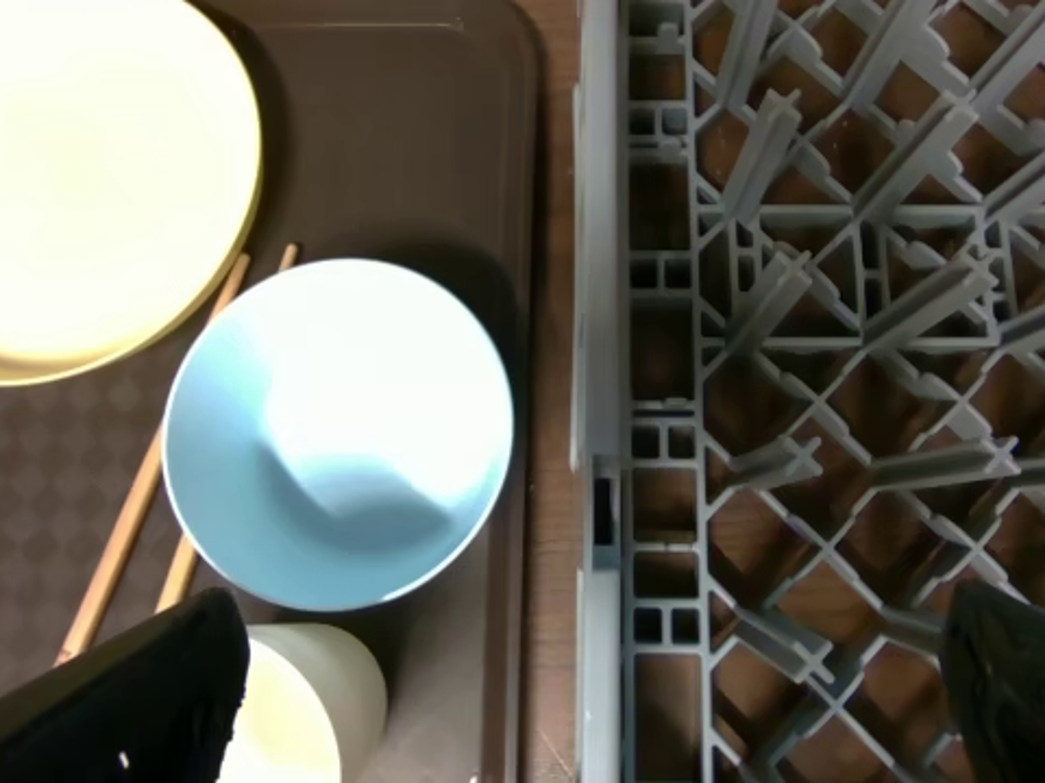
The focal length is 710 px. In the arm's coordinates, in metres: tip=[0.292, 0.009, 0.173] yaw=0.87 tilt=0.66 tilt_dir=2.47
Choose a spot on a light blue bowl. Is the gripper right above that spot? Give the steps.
Light blue bowl: at (340, 409)
Where the gripper would land: (586, 604)
Error right in the image ~ -0.100 m
Error up in the image ~ 0.067 m
Image right, in the arm's axes = (cos(yaw), sin(yaw)) = (cos(0.87), sin(0.87)) = (0.645, 0.764)
Image up, in the arm's axes = (-sin(yaw), cos(yaw)) = (-0.764, 0.645)
Move = error right * image right + error up * image up = -0.100 * (0.645, 0.764) + 0.067 * (-0.764, 0.645) = (-0.116, -0.033) m
Target = tip + move = (0.292, 0.009) + (-0.116, -0.033) = (0.176, -0.024) m
Length of the move = sqrt((-0.116)**2 + (-0.033)**2) = 0.121 m
Lined up (within 0.02 m)? 0.121 >= 0.02, so no
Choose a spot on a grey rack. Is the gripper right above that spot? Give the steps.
Grey rack: at (1009, 383)
Where the gripper would land: (586, 604)
Error right in the image ~ 0.164 m
Error up in the image ~ 0.078 m
Image right, in the arm's axes = (cos(yaw), sin(yaw)) = (cos(0.87), sin(0.87)) = (0.645, 0.764)
Image up, in the arm's axes = (-sin(yaw), cos(yaw)) = (-0.764, 0.645)
Move = error right * image right + error up * image up = 0.164 * (0.645, 0.764) + 0.078 * (-0.764, 0.645) = (0.046, 0.176) m
Target = tip + move = (0.292, 0.009) + (0.046, 0.176) = (0.338, 0.185) m
Length of the move = sqrt(0.046**2 + 0.176**2) = 0.182 m
Lined up (within 0.02 m)? 0.182 >= 0.02, so no
